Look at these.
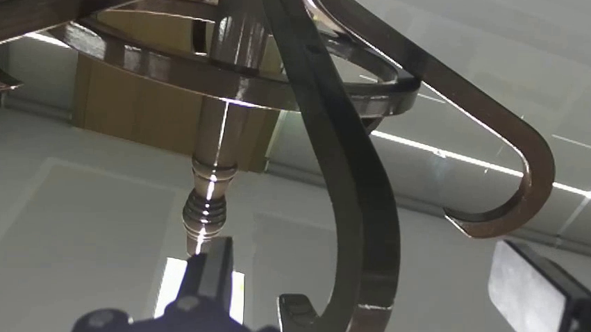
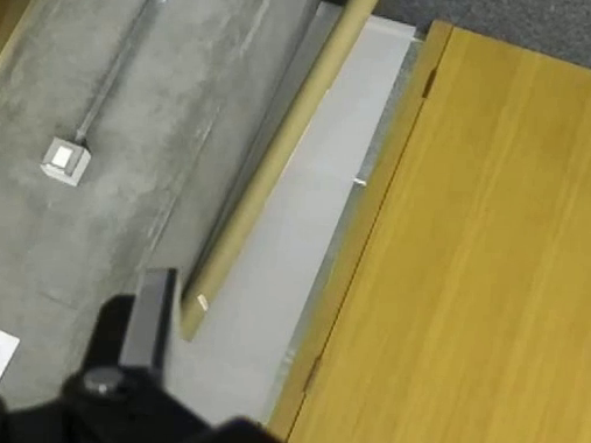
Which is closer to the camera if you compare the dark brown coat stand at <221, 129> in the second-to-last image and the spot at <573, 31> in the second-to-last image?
the dark brown coat stand at <221, 129> in the second-to-last image
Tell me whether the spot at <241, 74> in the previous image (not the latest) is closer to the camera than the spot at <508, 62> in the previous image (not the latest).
yes
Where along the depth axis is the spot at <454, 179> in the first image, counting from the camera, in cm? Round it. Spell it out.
two hundred ninety-seven centimetres
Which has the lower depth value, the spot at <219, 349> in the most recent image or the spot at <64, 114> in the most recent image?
the spot at <64, 114> in the most recent image
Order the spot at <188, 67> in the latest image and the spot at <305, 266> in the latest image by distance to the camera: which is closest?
the spot at <188, 67> in the latest image
